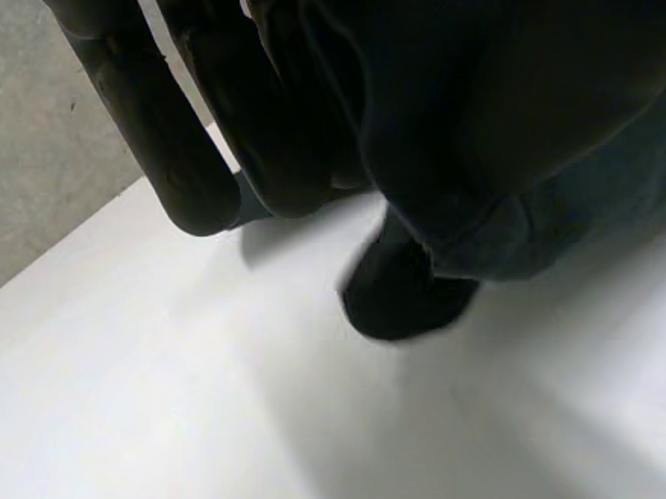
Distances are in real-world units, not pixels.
Going straight from the point at x=248, y=486 to the point at x=313, y=445 covers 32 mm.
The distance between the lens and the point at x=490, y=291 is 255 mm.
The nearer to the camera, of the point at x=625, y=469 and the point at x=313, y=445, is the point at x=625, y=469.
Between the point at x=18, y=281 and the point at x=152, y=411, the greater distance from the camera belongs to the point at x=18, y=281.
The direct distance between the point at x=152, y=411 and the point at x=299, y=381 works out to 95 mm.
Relative to the camera, the point at x=299, y=381 sits at a depth of 280 mm.
The point at x=248, y=486 is at a depth of 253 mm.
Straight-line distance, the point at x=625, y=469 to the point at x=18, y=281: 602 mm.
